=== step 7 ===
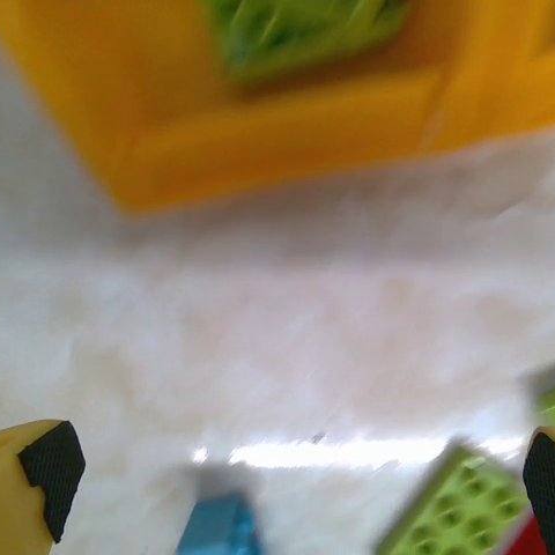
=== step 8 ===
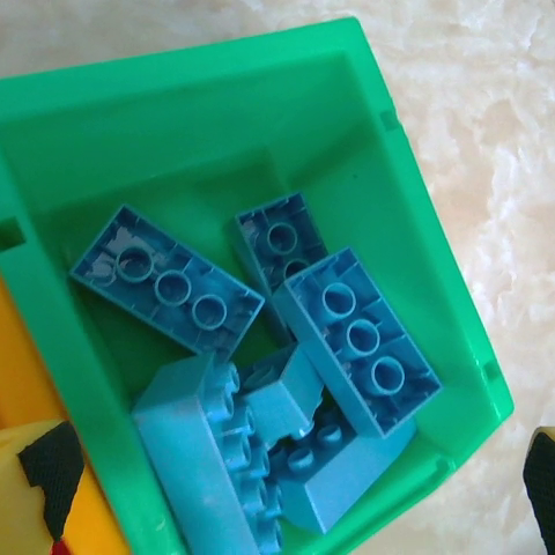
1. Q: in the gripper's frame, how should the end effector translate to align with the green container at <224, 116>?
1.0 inches left and 2.1 inches up.
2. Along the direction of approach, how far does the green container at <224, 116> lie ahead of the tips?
Roughly 3.7 inches.
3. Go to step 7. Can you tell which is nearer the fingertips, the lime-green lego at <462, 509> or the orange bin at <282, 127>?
It's the orange bin.
